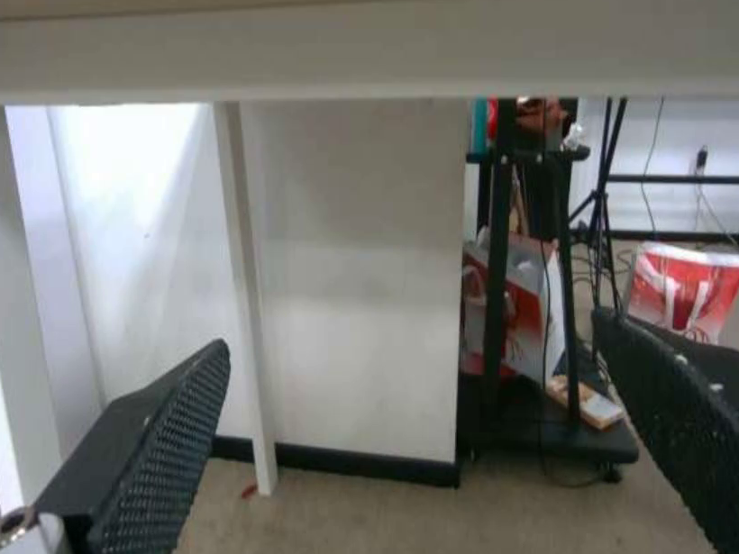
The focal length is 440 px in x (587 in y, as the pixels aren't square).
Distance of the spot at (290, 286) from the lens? ~96.3 cm
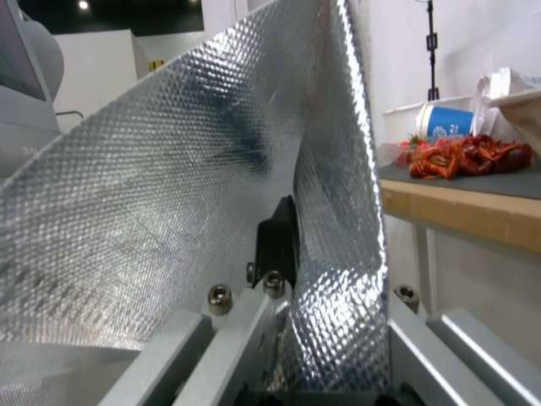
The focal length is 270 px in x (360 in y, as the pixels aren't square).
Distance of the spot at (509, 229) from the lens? ~20.2 cm
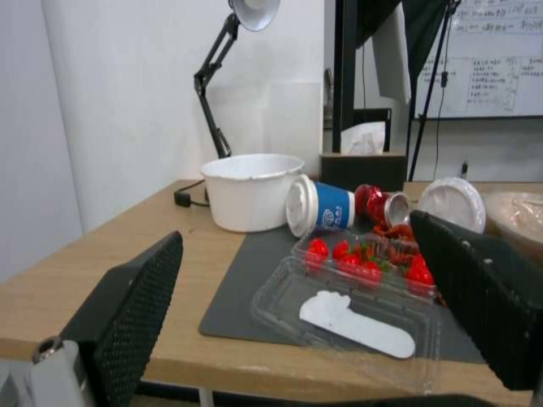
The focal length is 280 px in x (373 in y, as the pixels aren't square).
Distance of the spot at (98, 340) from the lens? ~6.8 cm
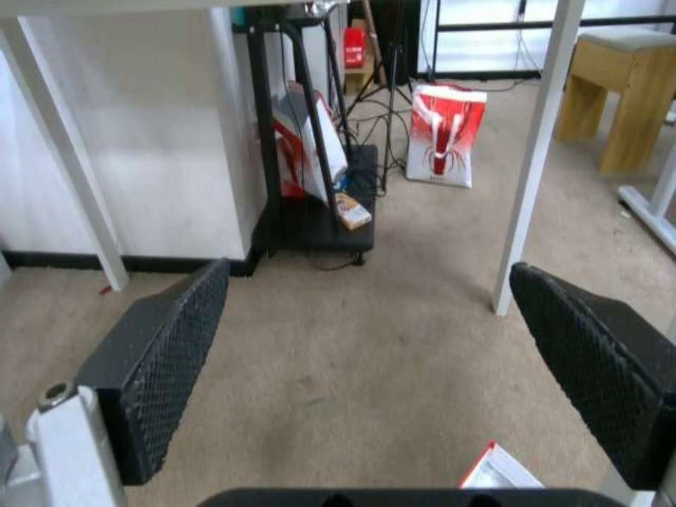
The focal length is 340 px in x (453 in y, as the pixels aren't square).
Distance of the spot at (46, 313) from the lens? ~107.4 cm
